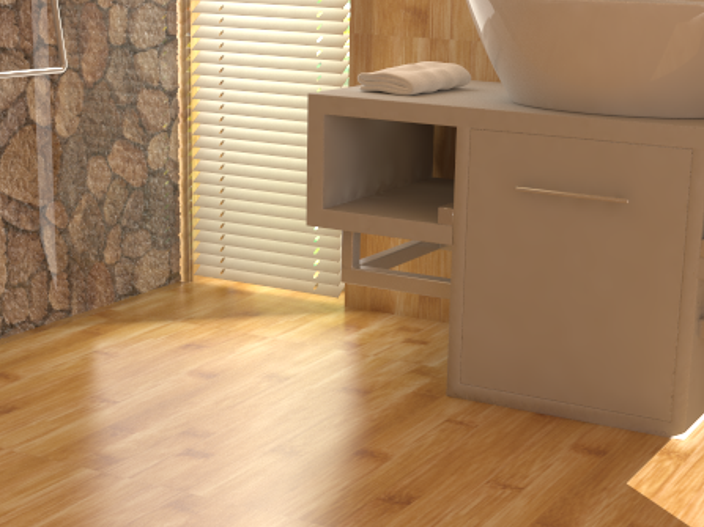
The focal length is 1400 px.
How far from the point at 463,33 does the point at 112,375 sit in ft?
3.54

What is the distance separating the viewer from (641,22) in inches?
94.6

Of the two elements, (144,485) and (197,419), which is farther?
(197,419)

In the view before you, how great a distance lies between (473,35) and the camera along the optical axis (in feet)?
10.2

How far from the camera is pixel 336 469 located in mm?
2347

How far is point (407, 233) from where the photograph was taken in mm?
2720

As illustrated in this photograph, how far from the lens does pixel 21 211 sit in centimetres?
304

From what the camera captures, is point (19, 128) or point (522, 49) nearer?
point (522, 49)

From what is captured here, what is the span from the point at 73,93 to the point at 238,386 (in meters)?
0.81

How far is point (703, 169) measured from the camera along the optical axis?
2.40 meters

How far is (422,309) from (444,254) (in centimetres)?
15

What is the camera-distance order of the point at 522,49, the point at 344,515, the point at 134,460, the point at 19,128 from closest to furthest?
1. the point at 344,515
2. the point at 134,460
3. the point at 522,49
4. the point at 19,128

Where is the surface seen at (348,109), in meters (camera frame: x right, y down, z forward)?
(-0.01, -0.30, 2.73)

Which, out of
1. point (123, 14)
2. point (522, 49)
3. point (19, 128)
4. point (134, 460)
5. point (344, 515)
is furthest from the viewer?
point (123, 14)

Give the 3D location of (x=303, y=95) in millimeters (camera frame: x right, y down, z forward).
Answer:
(-115, -400, 3349)

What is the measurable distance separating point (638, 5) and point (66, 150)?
1367 millimetres

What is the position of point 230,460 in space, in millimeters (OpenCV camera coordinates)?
(-206, 336, 2384)

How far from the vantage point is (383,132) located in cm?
299

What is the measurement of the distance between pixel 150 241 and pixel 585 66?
1356 mm

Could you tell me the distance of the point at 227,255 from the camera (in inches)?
140

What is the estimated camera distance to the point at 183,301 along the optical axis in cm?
343

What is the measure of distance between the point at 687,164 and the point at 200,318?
4.29 ft

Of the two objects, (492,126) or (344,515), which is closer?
(344,515)
